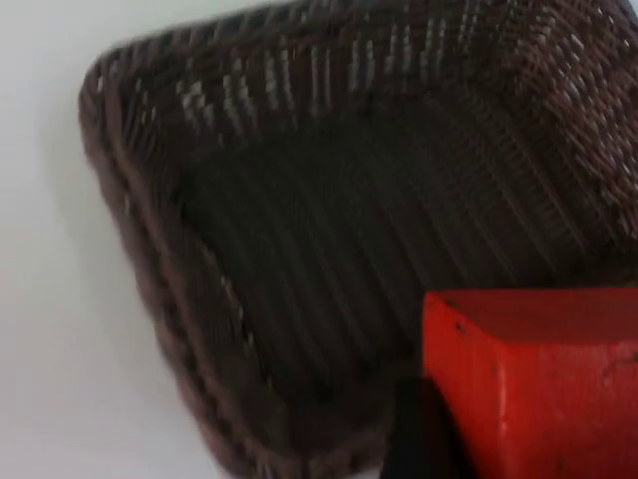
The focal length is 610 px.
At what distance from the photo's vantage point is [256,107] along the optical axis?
0.303 metres

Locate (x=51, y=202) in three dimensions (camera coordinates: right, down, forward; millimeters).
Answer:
(-131, -24, 297)

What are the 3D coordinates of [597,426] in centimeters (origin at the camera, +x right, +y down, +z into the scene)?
(3.5, 2.2, 7.8)

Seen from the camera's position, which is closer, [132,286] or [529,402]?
[529,402]

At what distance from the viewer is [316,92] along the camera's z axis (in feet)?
1.032

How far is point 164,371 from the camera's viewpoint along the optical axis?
279 millimetres

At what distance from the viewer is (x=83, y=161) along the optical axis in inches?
12.10

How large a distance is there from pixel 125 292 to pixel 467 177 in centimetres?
18.8

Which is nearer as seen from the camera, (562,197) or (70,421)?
(70,421)

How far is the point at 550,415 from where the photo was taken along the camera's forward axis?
0.078 m

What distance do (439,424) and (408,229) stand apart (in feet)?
0.741

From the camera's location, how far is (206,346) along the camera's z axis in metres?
0.220

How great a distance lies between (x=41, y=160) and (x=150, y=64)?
0.087m

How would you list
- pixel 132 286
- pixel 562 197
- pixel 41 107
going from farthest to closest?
pixel 562 197 > pixel 41 107 > pixel 132 286

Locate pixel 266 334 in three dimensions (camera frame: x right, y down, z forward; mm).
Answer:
(-26, 38, 278)

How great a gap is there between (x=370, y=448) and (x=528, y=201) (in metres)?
0.181

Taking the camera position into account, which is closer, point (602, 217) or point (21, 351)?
point (21, 351)

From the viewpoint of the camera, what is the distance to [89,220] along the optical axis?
29.7 cm

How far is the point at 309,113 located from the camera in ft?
1.056

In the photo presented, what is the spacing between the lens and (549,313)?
98 millimetres

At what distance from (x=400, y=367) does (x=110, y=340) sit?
5.24 inches

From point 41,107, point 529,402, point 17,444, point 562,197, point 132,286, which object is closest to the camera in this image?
point 529,402

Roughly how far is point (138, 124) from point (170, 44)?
3.7 centimetres
